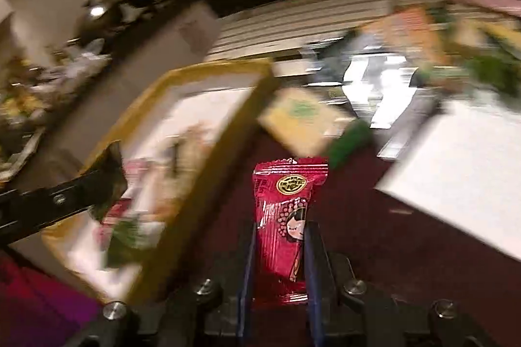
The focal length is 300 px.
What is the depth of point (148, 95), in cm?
35.5
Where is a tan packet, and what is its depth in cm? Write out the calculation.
Pixel: (302, 118)
Edges: (286, 148), (321, 98)
Span in pixels = √((321 - 286)² + (148 - 98)²) = 61 px
True span ≈ 4.8 cm
Depth = focal length × true span / span in pixels = 300 × 4.8 / 61 = 23.6 cm
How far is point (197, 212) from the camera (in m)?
0.208
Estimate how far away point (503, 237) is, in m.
0.117
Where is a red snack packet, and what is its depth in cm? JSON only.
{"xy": [287, 213], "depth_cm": 11.4}
